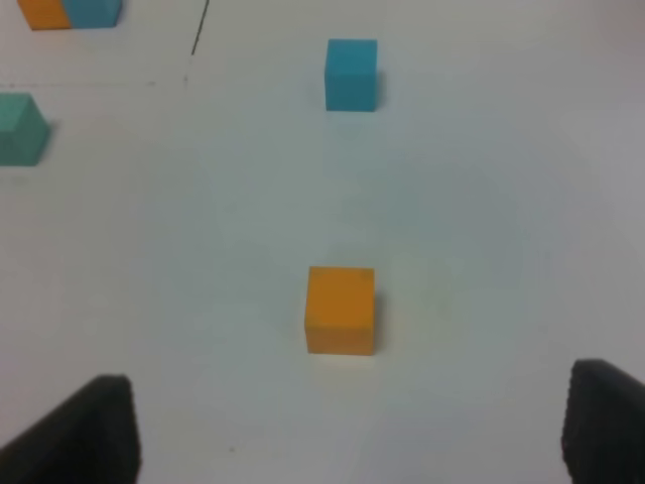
Tallying items from right to left across the image, does the orange block at (x=339, y=317) get tallied before the teal cube at (x=23, y=126)?
Answer:
Yes
From the camera's view, which side of the teal cube at (x=23, y=126) should you push, left or right, to slide it away from the blue block at (x=350, y=70)?
Answer:
Right
Counting pixel rows from the top of the image, which of the orange block at (x=339, y=317) or the blue block at (x=350, y=70) has the higher row index?
Answer:
The orange block
